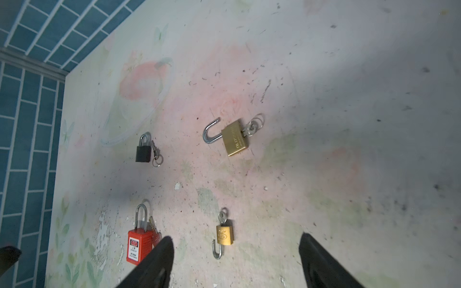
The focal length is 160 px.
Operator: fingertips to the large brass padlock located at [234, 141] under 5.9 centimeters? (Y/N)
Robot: N.
